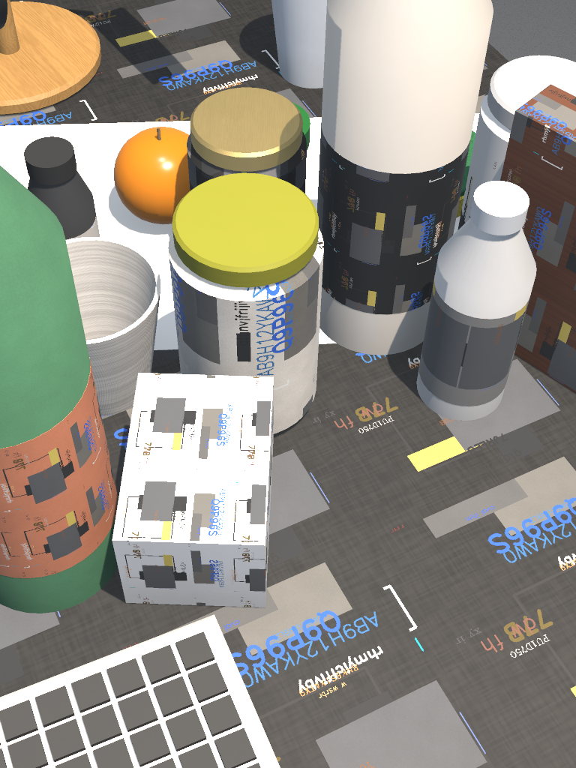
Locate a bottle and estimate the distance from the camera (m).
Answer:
(478,306), 0.594 m

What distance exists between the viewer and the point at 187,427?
1.909ft

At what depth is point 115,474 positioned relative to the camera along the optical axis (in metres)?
0.645

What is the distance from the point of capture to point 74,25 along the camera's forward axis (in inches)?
36.60

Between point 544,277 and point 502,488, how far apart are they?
0.434 feet

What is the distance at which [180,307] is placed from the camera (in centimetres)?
59.5

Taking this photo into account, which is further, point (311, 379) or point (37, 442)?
point (311, 379)

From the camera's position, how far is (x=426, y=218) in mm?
620

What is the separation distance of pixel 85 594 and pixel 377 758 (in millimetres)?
182

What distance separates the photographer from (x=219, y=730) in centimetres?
52.7

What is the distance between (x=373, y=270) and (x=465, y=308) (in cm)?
7.5

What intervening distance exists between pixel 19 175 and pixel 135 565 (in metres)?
0.392

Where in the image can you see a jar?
[250, 286]

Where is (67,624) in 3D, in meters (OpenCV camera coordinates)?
(-0.122, 0.133, 0.581)

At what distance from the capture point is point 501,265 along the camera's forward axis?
1.902 feet

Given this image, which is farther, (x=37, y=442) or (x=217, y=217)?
(x=217, y=217)

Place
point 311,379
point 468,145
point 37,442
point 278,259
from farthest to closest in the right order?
point 311,379 > point 468,145 > point 278,259 > point 37,442

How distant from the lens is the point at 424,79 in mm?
542

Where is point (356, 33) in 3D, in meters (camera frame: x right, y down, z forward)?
(0.035, -0.178, 0.535)
